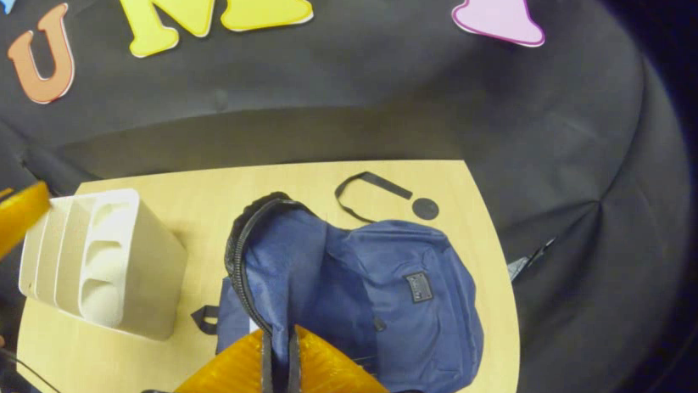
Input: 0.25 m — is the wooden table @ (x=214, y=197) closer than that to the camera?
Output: Nope
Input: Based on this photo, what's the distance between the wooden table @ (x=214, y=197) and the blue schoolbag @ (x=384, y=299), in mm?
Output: Best guess: 447 mm.
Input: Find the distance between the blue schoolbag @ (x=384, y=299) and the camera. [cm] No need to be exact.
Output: Approximately 39 cm.
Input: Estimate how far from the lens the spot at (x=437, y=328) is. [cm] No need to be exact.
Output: I'd say 36 cm.
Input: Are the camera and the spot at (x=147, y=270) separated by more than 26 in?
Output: Nope
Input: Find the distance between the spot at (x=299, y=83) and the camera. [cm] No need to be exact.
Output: It's 48 cm away.
